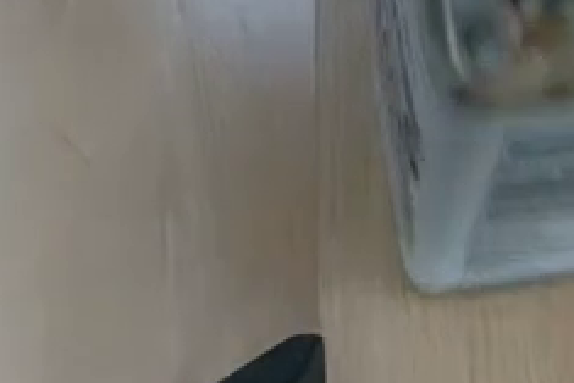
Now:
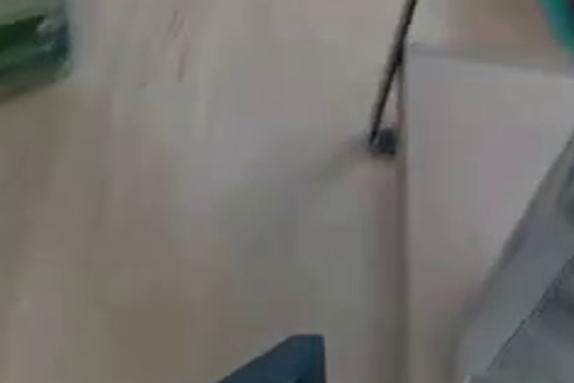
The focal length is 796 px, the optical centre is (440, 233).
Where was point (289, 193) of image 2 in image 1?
out of view
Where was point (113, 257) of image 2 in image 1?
out of view
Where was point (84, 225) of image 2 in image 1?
out of view
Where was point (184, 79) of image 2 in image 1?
out of view
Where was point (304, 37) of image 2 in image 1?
out of view
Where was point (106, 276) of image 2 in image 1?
out of view
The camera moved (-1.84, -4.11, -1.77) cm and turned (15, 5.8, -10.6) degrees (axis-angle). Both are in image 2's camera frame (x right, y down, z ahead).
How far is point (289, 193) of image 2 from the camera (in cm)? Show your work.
In image 1: out of view, so can't triangulate
Depth by eye ≈ 26.1 cm
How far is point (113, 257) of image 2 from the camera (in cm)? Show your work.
In image 1: out of view, so can't triangulate
Depth by eye ≈ 23.3 cm
